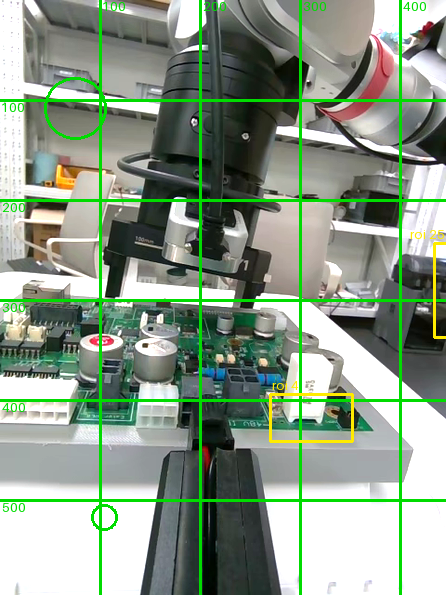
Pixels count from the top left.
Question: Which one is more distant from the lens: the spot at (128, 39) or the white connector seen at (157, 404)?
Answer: Looks like the spot at (128, 39).

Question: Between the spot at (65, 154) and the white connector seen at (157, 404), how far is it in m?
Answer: ~2.80 metres

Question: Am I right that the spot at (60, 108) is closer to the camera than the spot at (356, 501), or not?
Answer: Nope

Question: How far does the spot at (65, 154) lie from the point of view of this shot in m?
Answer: It's roughly 2.51 metres from the lens.

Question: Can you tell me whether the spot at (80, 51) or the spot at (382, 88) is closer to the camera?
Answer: The spot at (382, 88) is closer to the camera.

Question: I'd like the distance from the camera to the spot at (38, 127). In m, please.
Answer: 2.39 metres, roughly.

